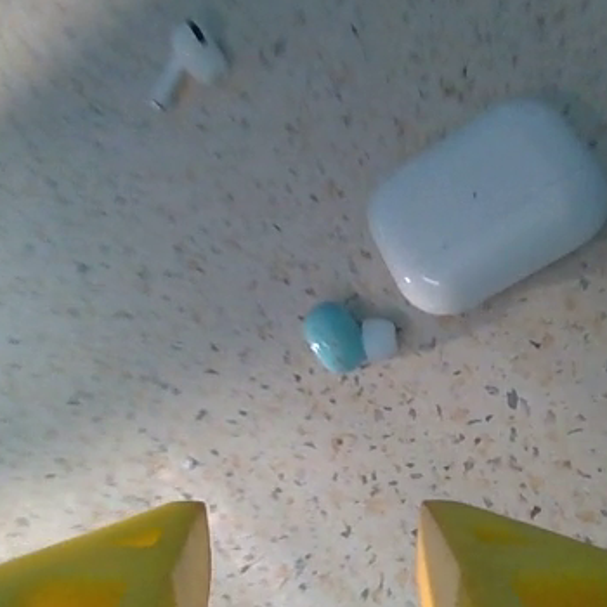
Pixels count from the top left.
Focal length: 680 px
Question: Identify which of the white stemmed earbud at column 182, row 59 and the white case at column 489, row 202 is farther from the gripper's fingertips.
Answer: the white stemmed earbud

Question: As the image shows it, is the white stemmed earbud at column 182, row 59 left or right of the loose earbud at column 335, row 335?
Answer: left

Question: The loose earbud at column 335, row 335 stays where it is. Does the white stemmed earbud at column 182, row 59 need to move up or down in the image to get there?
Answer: down

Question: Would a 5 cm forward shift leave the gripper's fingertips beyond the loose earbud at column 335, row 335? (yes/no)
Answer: no

